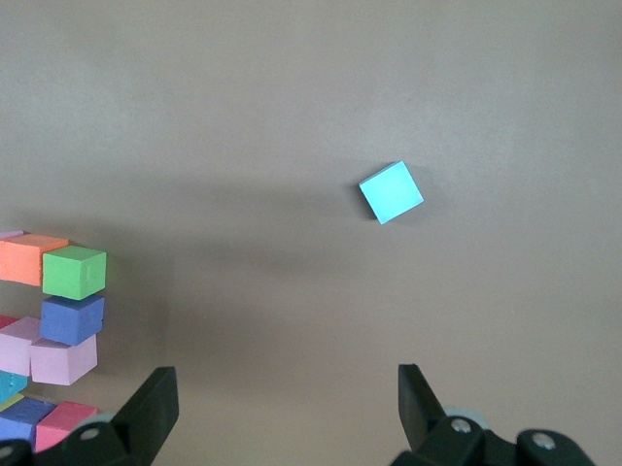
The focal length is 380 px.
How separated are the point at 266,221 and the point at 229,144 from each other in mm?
123

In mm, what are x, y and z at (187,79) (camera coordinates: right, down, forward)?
(-179, -220, 529)

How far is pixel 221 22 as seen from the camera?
1.677 feet

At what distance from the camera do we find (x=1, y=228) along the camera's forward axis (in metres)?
0.598

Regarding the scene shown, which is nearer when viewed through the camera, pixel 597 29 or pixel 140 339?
pixel 597 29

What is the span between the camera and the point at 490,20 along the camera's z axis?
478 mm

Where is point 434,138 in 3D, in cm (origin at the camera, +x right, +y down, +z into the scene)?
(16.5, -13.1, 51.0)

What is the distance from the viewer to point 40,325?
23.49 inches

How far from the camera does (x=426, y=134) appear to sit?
0.510 m

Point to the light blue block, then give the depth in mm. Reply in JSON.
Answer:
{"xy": [391, 192], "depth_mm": 473}

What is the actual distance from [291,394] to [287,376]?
0.032 meters

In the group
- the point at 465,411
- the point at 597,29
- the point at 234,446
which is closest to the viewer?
the point at 597,29

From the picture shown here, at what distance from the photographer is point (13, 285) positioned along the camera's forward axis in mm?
614

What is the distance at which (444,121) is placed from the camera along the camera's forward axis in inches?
19.87

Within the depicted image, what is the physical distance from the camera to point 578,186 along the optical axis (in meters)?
0.502

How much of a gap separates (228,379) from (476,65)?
1.920 ft

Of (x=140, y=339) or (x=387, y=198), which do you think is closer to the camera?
(x=387, y=198)

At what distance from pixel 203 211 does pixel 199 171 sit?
0.059 meters
